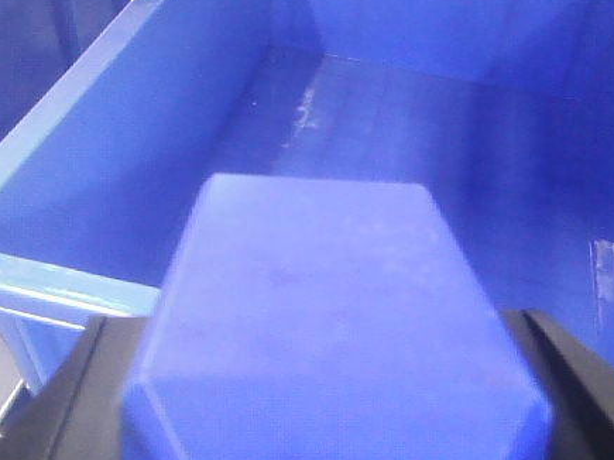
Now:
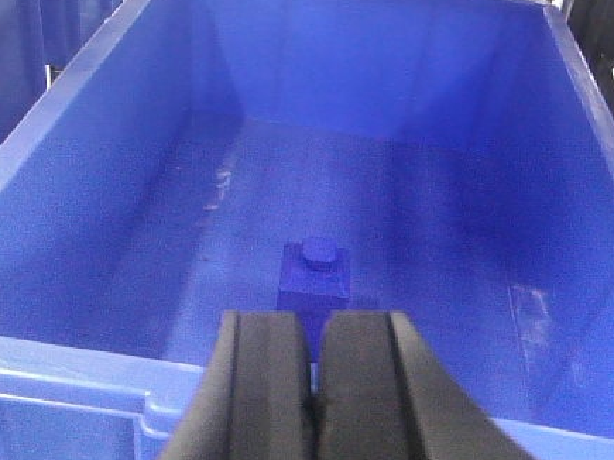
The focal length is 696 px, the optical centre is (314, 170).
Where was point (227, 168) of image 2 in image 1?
[304, 106]
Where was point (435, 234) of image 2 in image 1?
[515, 183]
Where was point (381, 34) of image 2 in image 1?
out of view
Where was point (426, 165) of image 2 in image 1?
[514, 109]
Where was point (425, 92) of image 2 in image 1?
[517, 30]
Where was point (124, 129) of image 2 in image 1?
[195, 62]
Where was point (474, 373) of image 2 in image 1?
hidden
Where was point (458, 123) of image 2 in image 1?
[552, 64]
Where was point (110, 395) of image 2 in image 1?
hidden
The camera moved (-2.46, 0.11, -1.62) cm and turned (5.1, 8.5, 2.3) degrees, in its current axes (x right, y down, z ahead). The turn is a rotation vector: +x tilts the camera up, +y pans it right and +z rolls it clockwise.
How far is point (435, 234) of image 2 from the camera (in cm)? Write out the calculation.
Same point in image 1: (515, 183)
Lens distortion: small
Corrected for the turn = (515, 183) rotated by (-5.1, -8.5, -2.3) degrees = (409, 238)
Shift in x = 409 - 435 = -26 px
Pixels from centre = 409 - 314 = 95 px
Depth = (focal length * move right - pixels from centre * move ahead) / shift = (696 * (-2.46) - 95 * (-1.62)) / (-26) = (-1712.16 - (-153.9)) / (-26) = -1558.26 / (-26) = 59.9 cm
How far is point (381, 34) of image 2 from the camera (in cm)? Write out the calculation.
Same point in image 1: out of view, so can't triangulate
Depth: about 66.2 cm
